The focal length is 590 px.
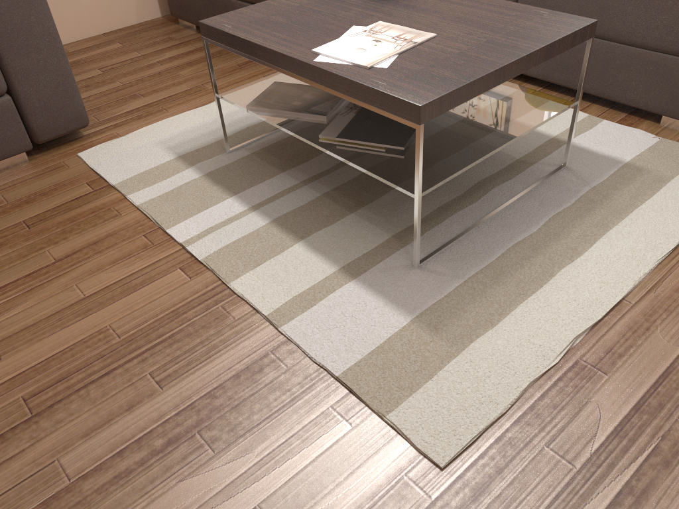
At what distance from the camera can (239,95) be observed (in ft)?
7.71

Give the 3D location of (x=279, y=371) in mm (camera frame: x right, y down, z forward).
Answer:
(-161, 314, 1580)

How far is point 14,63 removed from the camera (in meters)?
2.38

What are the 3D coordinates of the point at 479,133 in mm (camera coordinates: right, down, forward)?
(472, -407, 1978)

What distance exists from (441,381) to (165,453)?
2.30 ft

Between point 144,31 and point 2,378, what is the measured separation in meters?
2.96

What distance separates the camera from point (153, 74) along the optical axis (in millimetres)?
3309

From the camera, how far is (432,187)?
1.74 metres

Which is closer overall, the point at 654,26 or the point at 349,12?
the point at 349,12

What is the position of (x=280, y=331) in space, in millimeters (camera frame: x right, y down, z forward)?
(-168, 220, 1687)

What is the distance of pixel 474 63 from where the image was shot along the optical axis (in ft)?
5.60

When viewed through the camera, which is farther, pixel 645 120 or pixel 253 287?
pixel 645 120

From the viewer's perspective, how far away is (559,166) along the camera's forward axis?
2.28 meters

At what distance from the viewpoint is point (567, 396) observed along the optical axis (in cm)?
146

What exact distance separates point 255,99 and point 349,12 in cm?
48

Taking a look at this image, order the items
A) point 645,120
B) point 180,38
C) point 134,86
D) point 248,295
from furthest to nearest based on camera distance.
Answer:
point 180,38
point 134,86
point 645,120
point 248,295

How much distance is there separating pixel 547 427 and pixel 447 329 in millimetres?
377

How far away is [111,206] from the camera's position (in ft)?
7.44

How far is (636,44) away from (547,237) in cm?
105

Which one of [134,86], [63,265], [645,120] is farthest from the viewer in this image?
[134,86]

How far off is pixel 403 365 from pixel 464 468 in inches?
12.7

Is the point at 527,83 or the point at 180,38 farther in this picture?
the point at 180,38

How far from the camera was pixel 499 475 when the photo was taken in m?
1.31
